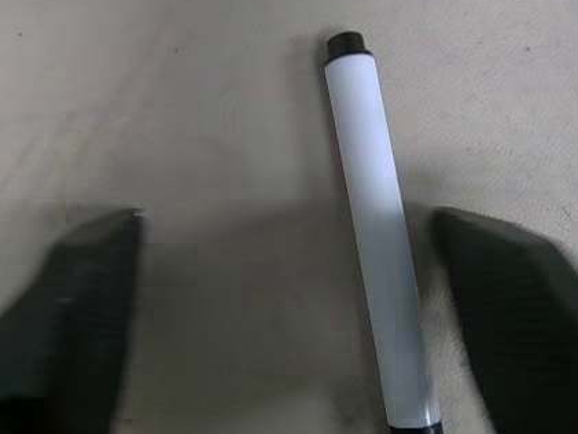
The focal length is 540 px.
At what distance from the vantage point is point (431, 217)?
0.106 m

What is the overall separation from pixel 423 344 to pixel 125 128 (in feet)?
0.227

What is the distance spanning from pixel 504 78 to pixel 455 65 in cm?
1.1

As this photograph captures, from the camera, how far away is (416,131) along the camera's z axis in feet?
0.357

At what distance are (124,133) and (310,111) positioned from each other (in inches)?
1.49

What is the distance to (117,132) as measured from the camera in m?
0.105

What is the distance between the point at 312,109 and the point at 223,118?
0.018m

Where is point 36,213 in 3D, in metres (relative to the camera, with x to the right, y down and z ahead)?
(-0.050, -0.001, 0.102)

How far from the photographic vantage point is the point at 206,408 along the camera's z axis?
0.097m

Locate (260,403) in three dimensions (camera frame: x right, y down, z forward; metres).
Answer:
(-0.005, 0.033, 0.099)

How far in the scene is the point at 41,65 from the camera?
10.7cm

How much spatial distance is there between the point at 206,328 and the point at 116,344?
1.9 centimetres

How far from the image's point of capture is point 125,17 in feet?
0.359

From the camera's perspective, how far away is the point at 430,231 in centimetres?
10.5

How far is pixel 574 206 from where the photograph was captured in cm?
11.0

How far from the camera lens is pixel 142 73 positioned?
0.108 m

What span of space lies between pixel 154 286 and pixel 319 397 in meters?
0.036

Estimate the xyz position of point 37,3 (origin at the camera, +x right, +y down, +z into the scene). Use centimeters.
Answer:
(-5.4, -4.6, 10.9)
